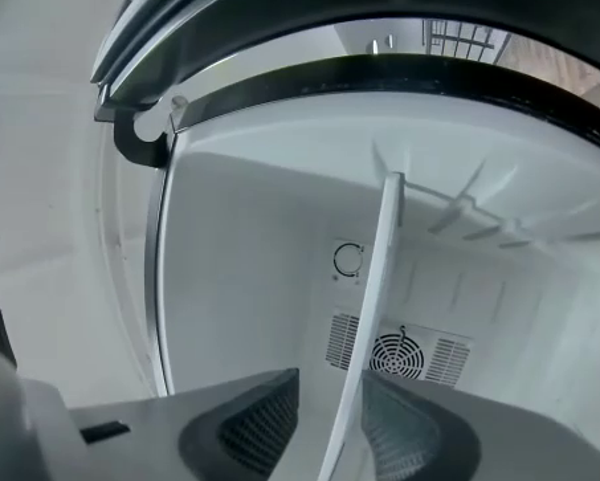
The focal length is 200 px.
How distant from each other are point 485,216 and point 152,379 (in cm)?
26.4

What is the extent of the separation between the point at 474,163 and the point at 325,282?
0.24 m

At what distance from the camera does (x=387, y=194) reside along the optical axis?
8.9 centimetres

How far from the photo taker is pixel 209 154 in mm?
106

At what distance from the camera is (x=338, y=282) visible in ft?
0.88

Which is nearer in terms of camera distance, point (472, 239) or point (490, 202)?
point (490, 202)

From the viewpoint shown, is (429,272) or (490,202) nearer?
(490,202)

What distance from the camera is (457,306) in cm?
19.2

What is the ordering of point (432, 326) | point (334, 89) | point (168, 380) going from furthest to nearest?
point (432, 326) > point (168, 380) > point (334, 89)

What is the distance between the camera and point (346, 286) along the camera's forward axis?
263mm

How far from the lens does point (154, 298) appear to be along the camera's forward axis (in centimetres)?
10.9

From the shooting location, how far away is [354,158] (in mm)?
84

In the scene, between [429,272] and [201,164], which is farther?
[429,272]

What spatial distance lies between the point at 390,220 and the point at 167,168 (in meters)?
0.13

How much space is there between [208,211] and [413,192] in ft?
0.41

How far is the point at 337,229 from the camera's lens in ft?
0.89

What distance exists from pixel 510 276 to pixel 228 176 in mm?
313

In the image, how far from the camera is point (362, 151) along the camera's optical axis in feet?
0.25

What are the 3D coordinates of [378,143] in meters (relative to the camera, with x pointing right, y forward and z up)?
(0.028, 0.069, 0.037)

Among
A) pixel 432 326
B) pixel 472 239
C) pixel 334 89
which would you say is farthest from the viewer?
pixel 432 326

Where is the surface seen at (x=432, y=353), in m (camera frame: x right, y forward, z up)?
(0.173, 0.199, -0.145)

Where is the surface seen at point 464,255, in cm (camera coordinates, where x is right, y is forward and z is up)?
(19.7, 19.2, -1.1)

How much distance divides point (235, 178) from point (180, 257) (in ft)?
0.20
